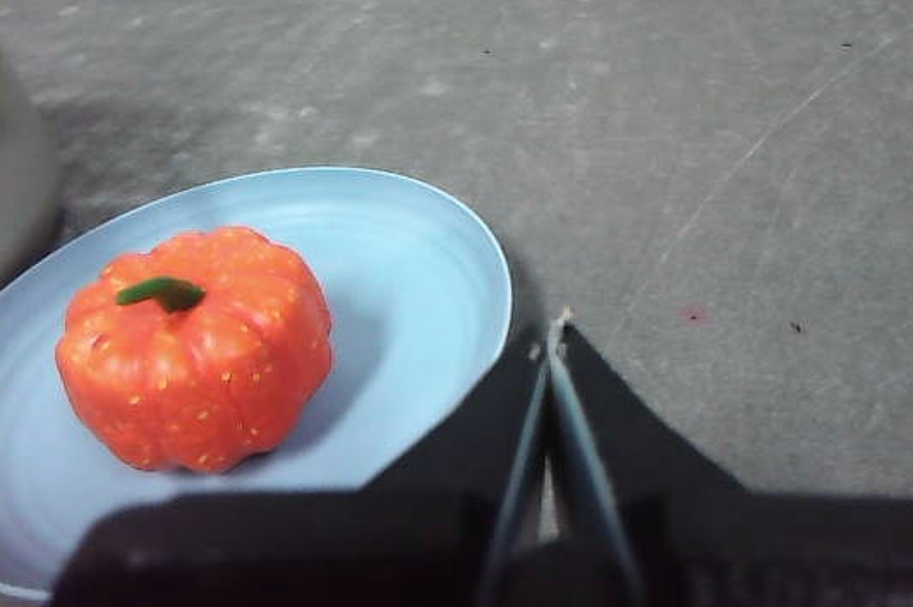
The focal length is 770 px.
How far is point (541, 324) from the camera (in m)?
0.297
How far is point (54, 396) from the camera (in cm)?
28.1
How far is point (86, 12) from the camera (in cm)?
62.0
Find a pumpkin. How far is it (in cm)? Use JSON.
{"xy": [194, 354], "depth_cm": 22.3}
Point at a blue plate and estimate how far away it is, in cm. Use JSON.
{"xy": [411, 268], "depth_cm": 32.5}
